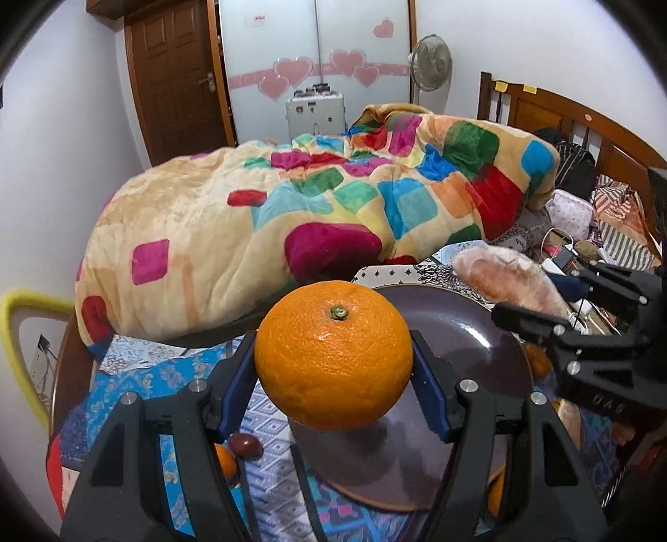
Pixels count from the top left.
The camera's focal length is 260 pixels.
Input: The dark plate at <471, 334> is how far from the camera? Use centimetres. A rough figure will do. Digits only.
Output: 20
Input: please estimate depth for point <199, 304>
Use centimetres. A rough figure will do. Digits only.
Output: 36
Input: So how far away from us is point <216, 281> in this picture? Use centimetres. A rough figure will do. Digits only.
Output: 37
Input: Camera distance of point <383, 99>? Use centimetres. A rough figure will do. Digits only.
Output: 169
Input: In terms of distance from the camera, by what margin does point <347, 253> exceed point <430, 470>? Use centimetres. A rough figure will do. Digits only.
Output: 25
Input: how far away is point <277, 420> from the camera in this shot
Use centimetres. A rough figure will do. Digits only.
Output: 17
